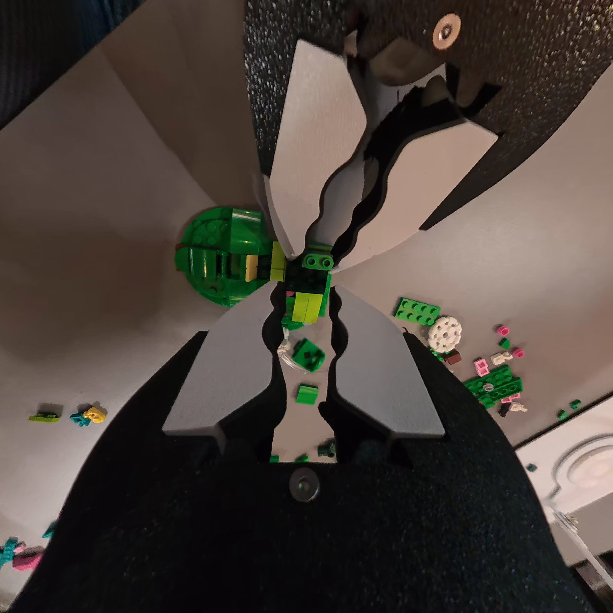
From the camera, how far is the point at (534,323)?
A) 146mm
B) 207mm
B) 207mm
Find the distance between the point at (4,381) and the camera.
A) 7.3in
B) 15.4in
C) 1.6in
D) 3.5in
A) 7.3in
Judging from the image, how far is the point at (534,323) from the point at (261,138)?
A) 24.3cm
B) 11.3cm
A) 24.3cm
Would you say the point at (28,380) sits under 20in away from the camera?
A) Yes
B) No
A) Yes
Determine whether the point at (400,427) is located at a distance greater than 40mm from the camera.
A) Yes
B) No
A) Yes
